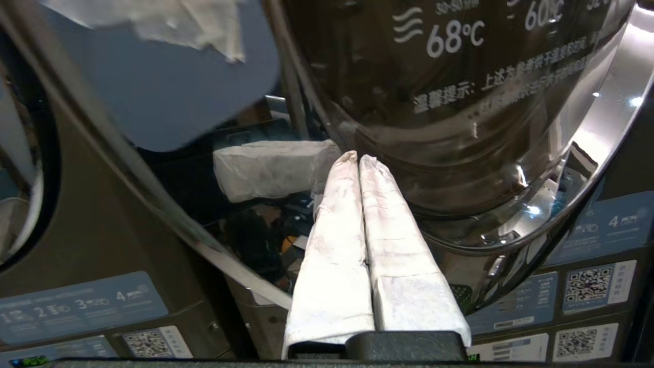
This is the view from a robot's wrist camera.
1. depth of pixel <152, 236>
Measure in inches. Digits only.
18.8
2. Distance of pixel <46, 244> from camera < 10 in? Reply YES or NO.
NO
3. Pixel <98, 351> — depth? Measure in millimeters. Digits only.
564
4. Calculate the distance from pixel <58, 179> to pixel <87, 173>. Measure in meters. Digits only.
0.039
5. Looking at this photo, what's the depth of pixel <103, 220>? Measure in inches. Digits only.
17.9
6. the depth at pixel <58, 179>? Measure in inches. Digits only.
16.8
